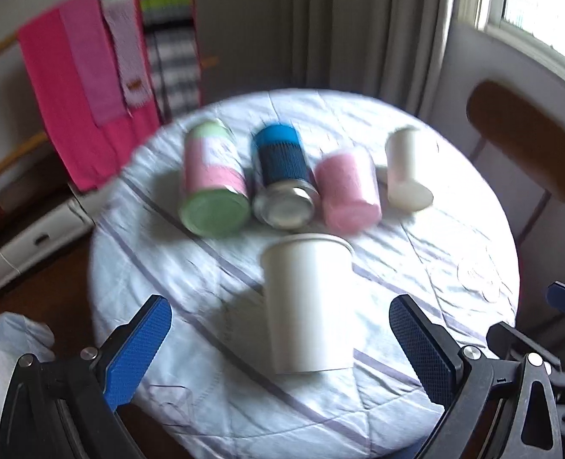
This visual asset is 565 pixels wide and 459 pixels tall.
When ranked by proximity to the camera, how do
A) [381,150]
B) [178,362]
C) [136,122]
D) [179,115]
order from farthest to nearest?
[179,115] > [136,122] > [381,150] > [178,362]

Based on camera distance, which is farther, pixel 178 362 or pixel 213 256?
pixel 213 256

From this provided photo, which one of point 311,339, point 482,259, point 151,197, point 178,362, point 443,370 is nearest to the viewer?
point 443,370

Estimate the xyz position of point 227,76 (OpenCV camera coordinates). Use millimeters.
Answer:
(-297, -831, 1237)

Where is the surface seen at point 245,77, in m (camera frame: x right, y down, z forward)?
(-0.206, -0.854, 1.294)

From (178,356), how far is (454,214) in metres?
0.333

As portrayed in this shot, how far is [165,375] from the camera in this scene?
17.4 cm

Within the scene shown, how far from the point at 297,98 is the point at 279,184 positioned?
0.309m

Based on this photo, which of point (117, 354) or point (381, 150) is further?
point (381, 150)

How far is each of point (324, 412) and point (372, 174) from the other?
0.219 metres

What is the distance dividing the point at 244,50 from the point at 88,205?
112.3cm

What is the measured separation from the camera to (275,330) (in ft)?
0.541

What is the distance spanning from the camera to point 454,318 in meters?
0.197

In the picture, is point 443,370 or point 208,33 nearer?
point 443,370

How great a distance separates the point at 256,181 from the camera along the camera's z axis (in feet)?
0.826

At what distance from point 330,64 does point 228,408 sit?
3.961ft

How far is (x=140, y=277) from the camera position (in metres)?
0.230

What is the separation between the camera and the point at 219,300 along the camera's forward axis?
22.0 cm

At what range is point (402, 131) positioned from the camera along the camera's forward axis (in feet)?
0.909

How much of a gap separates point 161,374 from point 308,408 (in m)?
0.119

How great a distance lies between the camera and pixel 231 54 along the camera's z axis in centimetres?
115.2

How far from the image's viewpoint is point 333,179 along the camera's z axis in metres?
0.244

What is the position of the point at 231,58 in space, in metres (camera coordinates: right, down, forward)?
(-0.271, -0.910, 1.167)
